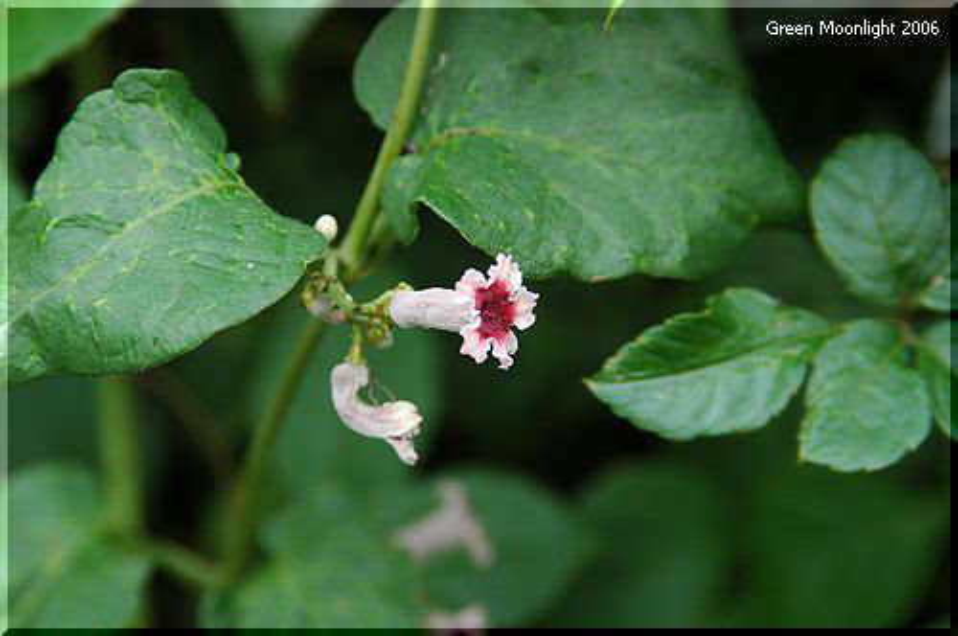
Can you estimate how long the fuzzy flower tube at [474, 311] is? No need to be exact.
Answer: ~12 millimetres.
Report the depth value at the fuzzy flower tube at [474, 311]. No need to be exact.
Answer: ~156 millimetres.
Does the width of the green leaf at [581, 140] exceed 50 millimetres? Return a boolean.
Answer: False
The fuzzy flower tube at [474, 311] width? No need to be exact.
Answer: ~8 millimetres.
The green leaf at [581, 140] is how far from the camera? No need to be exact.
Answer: ~177 millimetres.
